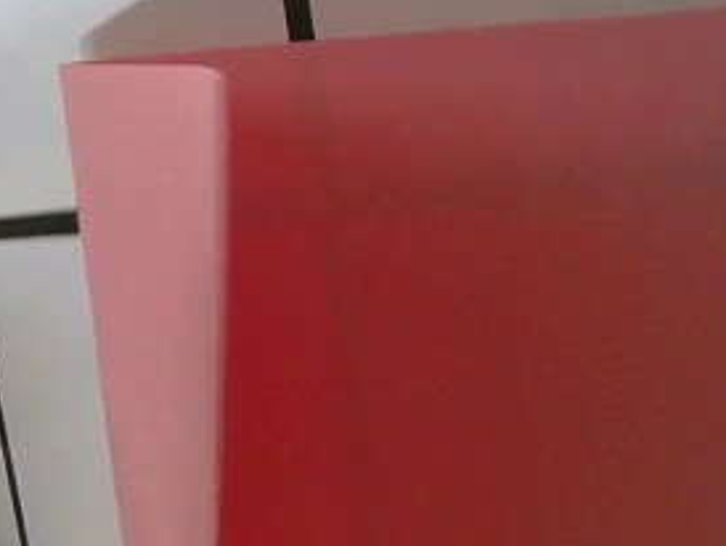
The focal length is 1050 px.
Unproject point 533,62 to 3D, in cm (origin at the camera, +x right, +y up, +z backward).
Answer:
(1.3, 1.7, -8.6)

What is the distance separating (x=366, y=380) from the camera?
10.7cm

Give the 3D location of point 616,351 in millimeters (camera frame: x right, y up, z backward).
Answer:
(19, -6, -85)

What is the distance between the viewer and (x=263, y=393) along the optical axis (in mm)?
119

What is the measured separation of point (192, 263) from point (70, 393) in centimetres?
4.9

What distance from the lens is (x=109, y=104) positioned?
134 mm

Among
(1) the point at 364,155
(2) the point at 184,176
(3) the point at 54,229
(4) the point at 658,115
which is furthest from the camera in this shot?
(3) the point at 54,229

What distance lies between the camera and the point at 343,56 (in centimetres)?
10.2

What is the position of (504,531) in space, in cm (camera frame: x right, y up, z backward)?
(1.3, -2.4, -9.8)

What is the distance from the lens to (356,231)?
10.4 centimetres

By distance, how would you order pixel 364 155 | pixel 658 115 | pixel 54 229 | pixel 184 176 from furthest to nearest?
pixel 54 229, pixel 184 176, pixel 364 155, pixel 658 115

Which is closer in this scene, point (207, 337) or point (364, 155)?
point (364, 155)

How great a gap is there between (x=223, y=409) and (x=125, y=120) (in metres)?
0.04

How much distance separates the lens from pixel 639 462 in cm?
8.6

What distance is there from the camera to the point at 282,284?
0.370 feet

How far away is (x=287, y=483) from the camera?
0.390 feet

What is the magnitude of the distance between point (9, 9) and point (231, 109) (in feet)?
0.19

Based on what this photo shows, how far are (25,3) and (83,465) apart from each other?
0.237 ft

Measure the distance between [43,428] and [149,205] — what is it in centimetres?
6.2

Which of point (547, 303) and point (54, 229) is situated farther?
point (54, 229)

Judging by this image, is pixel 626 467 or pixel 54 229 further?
pixel 54 229

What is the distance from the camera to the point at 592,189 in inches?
3.30
